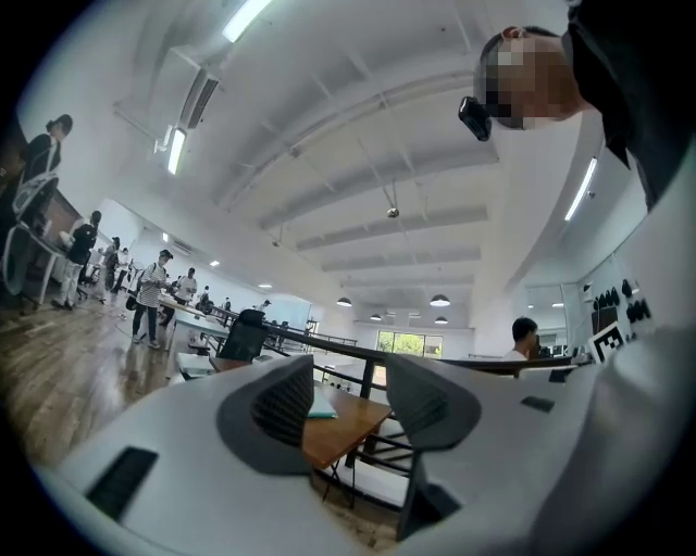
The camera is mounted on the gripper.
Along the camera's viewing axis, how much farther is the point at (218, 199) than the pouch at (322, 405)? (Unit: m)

2.66 metres

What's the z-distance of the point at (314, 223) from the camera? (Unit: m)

4.15 metres

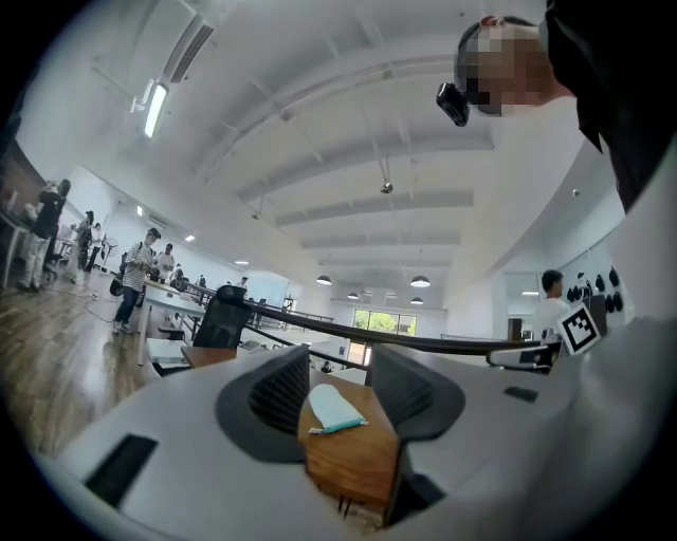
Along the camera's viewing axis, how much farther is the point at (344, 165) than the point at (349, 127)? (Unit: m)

0.56 metres

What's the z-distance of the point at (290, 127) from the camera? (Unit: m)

1.95 metres

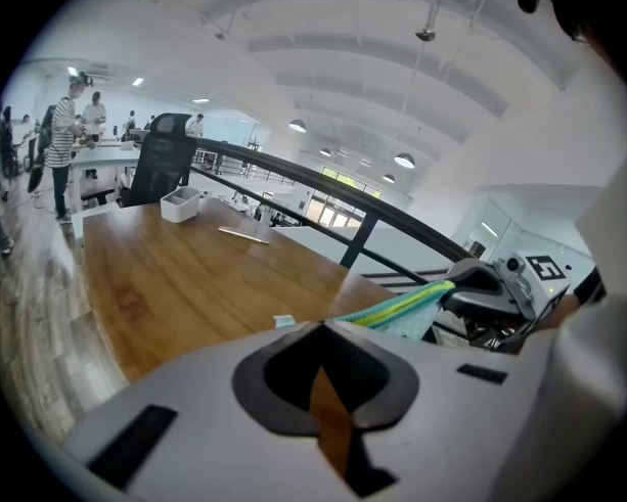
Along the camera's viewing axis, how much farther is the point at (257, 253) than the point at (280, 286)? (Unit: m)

0.08 metres

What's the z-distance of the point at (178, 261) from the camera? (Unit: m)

0.30 metres

